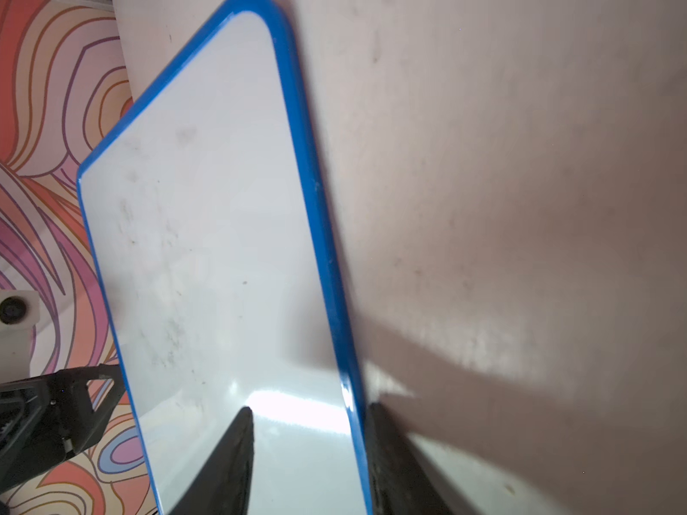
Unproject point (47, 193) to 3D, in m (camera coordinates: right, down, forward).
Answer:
(-0.483, -0.098, 0.420)

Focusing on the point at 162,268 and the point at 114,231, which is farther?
the point at 114,231

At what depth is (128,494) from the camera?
57.8cm

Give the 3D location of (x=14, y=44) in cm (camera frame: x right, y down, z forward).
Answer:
(-48.5, -29.3, 37.2)

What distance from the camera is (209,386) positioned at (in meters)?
0.149

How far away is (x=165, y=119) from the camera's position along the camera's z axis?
132 millimetres

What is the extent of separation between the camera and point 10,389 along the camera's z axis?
17.1cm

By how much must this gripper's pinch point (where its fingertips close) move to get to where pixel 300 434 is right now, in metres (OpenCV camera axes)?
(-0.010, 0.023, 0.033)

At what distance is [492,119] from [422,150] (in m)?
0.015

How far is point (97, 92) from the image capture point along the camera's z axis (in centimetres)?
44.1

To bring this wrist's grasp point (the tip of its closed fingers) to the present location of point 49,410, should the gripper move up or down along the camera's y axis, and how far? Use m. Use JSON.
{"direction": "down", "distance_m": 0.049}

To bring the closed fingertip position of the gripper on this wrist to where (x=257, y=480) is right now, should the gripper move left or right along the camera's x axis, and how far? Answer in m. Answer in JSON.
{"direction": "left", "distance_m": 0.035}

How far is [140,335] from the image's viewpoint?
191mm

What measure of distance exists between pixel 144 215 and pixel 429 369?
6.70 inches

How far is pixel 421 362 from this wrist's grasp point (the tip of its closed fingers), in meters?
0.040

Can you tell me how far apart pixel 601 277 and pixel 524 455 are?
0.041m

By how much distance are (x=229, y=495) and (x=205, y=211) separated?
0.102 meters

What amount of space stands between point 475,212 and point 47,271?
64.5 centimetres

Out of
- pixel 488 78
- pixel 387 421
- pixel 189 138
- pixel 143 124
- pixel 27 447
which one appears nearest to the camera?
pixel 488 78

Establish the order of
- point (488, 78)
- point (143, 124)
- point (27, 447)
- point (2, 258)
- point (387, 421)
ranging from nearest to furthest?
point (488, 78), point (387, 421), point (143, 124), point (27, 447), point (2, 258)

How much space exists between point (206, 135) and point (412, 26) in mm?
88

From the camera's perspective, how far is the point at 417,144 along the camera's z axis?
7.0 cm

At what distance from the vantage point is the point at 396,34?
0.068 m

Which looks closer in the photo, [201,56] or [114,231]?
[201,56]

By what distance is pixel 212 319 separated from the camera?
0.452ft

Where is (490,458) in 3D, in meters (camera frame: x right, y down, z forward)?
(0.035, 0.046, 0.075)
